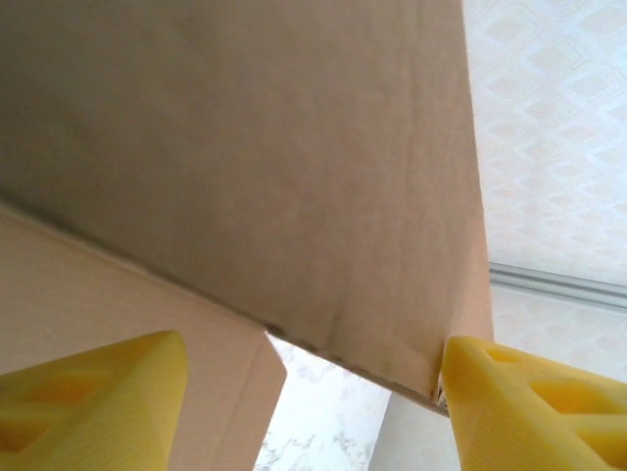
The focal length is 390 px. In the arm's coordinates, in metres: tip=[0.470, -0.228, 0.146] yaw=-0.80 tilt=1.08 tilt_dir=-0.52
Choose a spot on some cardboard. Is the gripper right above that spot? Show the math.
Cardboard: pixel (71, 299)
Spot straight below the gripper: (42, 261)
Gap right in the image: about 0.008 m
Gap up in the image: about -0.022 m
Image right, in the arm's axes = (cos(yaw), sin(yaw)) = (cos(-0.80), sin(-0.80)) = (0.697, -0.717)
Image up, in the arm's axes = (-sin(yaw), cos(yaw)) = (0.717, 0.697)
Move = gap right * image right + gap up * image up = 0.008 * (0.697, -0.717) + (-0.022) * (0.717, 0.697) = (-0.010, -0.021) m
New position = tip + move = (0.470, -0.228) + (-0.010, -0.021) = (0.460, -0.249) m
Distance to move = sqrt((-0.010)^2 + (-0.021)^2) = 0.023 m
Lined up (within 0.02 m)? 0.023 >= 0.02, so no
